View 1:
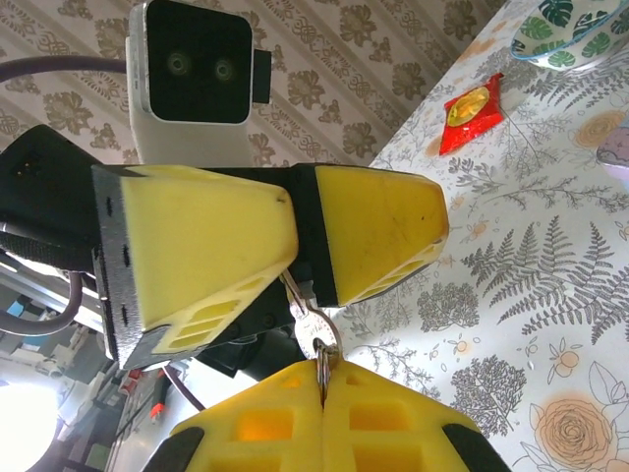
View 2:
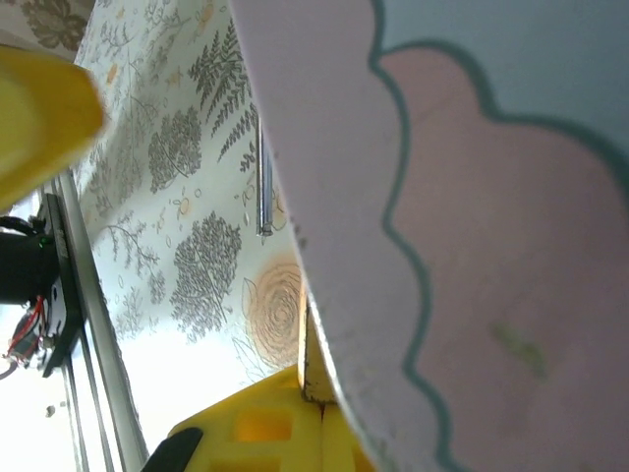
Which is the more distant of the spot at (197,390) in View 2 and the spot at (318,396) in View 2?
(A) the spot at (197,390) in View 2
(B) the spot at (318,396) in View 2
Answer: (A)
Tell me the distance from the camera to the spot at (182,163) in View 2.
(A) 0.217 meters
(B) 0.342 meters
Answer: (A)
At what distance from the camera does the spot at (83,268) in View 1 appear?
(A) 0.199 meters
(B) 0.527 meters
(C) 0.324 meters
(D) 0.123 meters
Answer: (A)
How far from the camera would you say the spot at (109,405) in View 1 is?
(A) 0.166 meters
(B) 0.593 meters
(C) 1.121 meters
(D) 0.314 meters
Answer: (C)
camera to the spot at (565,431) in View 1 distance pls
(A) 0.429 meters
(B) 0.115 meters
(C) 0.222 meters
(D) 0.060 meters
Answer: (C)
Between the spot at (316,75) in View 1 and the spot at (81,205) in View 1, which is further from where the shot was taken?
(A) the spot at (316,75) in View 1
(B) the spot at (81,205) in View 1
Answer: (A)
